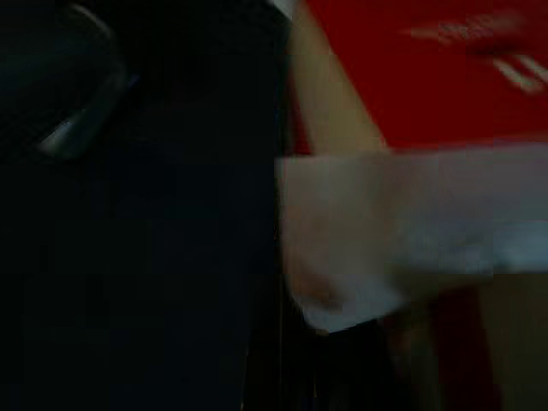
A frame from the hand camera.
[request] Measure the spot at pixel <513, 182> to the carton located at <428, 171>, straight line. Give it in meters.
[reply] Estimated: 0.017 m.
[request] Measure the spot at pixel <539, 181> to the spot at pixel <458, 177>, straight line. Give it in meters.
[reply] Estimated: 0.015 m.
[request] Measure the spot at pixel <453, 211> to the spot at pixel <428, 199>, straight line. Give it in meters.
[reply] Estimated: 0.006 m.
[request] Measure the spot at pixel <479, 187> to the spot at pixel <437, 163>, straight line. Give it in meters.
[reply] Estimated: 0.010 m.
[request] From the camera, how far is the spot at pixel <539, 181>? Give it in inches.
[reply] Looks like 2.7 in.
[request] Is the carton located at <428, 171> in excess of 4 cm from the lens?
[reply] yes
